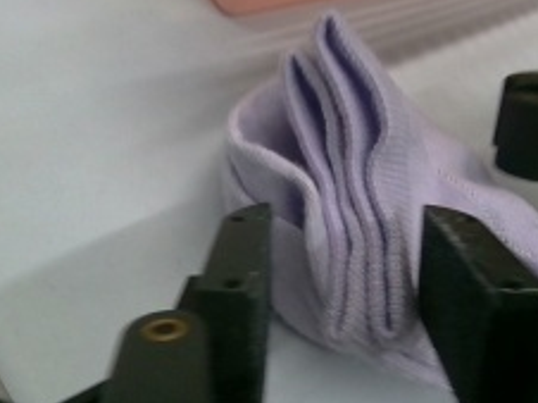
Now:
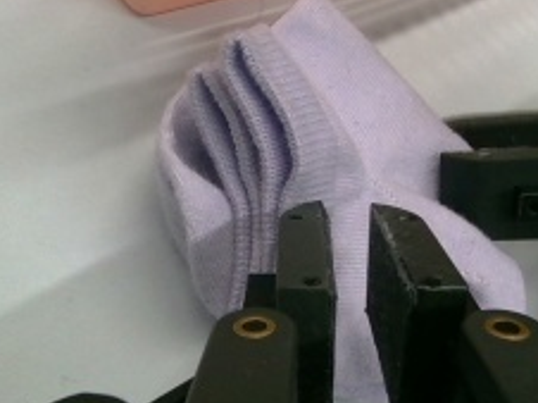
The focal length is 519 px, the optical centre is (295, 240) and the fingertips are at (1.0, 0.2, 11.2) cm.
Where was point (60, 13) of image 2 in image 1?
[159, 9]
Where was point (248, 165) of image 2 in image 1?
[335, 139]
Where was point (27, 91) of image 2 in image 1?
[130, 76]
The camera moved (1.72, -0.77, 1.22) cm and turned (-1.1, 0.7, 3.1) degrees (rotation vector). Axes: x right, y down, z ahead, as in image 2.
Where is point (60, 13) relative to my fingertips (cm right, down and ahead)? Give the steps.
Same point in image 1: (159, 9)
Lens distortion: small
Without the rotation = (159, 9) rotated by (1.1, -0.7, -3.1) degrees = (138, 4)
Shift in x = 138 − 60 = 78 px
Pixels from centre = 138 − 295 = -157 px
Depth = (focal length × move right − pixels from centre × move ahead) / shift = (519 × 1.72 − (-157) × 1.22) / 78 = (892.68 − (-191.54)) / 78 = 1084.22 / 78 = 13.9 cm
Right of the camera = (x − centre x) × depth / focal length = (60 − 295) × 13.9 / 519 = -6.3 cm
Down from the camera = (y − centre y) × depth / focal length = (13 − 240) × 13.9 / 519 = -6.1 cm
Offset = (right, down, depth) − fingertips = (-6.3, -6.1, 13.9) − (1.0, 0.2, 11.2) = (-7.3, -6.3, 2.7) cm
Between the fingers? no
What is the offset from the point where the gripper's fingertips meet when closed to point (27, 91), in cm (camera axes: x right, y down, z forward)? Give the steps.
Same point in image 1: (130, 76)
Lens distortion: small
Without the rotation = (130, 76) rotated by (1.1, -0.7, -3.1) degrees = (113, 74)
Shift in x = 113 − 27 = 86 px
Pixels from centre = 113 − 295 = -182 px
Depth = (focal length × move right − pixels from centre × move ahead) / shift = (519 × 1.72 − (-182) × 1.22) / 86 = (892.68 − (-222.04)) / 86 = 1114.72 / 86 = 13.0 cm
Right of the camera = (x − centre x) × depth / focal length = (27 − 295) × 13.0 / 519 = -6.7 cm
Down from the camera = (y − centre y) × depth / focal length = (91 − 240) × 13.0 / 519 = -3.7 cm
Offset = (right, down, depth) − fingertips = (-6.7, -3.7, 13.0) − (1.0, 0.2, 11.2) = (-7.7, -3.9, 1.8) cm
Between the fingers? no
